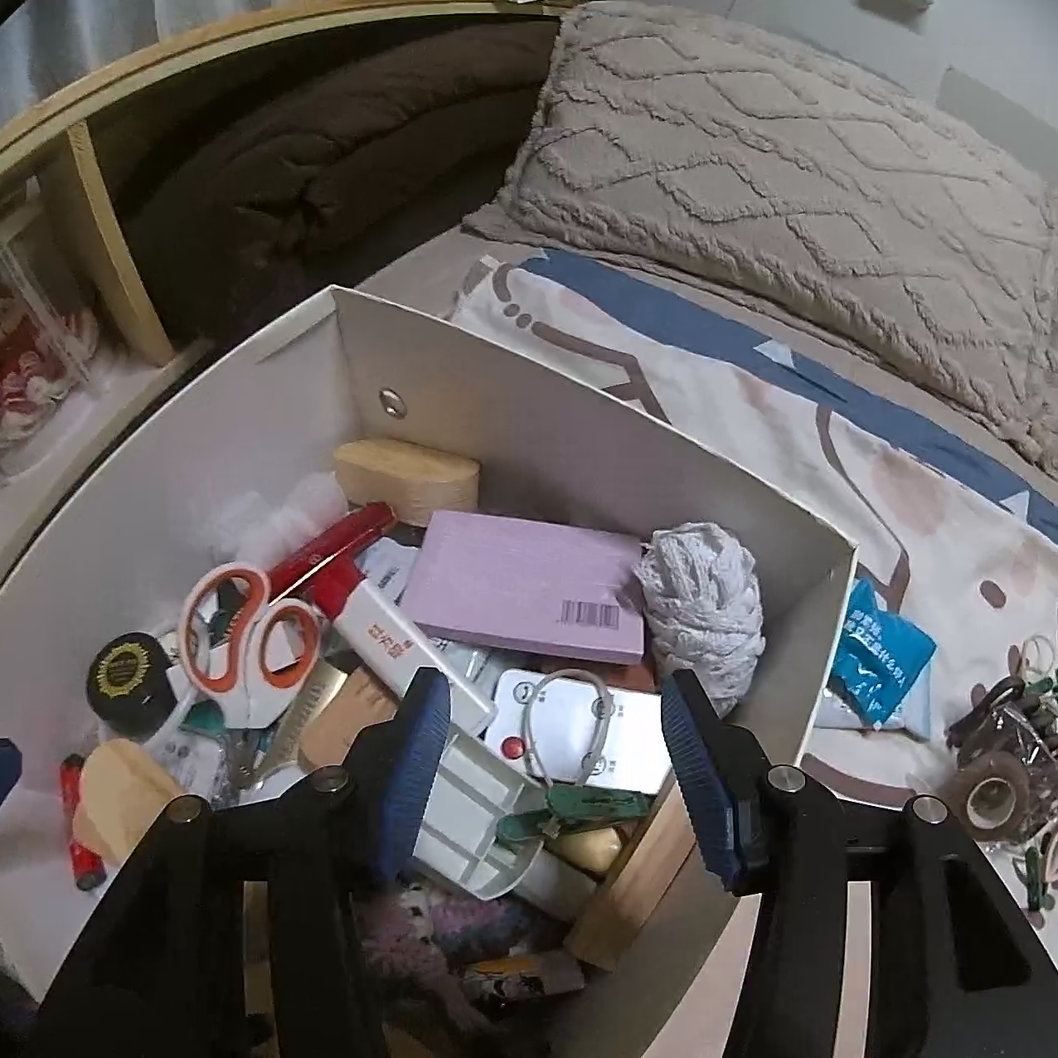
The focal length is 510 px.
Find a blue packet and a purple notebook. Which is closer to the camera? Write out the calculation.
Blue packet: at (880, 659), depth ≈ 22.8 cm
Purple notebook: at (528, 594), depth ≈ 19.9 cm
Comparison: 19.9 < 22.8
Answer: purple notebook
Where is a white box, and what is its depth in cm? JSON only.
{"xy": [577, 412], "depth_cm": 19.6}
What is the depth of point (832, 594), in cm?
16.1
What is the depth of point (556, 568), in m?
0.210
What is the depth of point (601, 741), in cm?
17.7
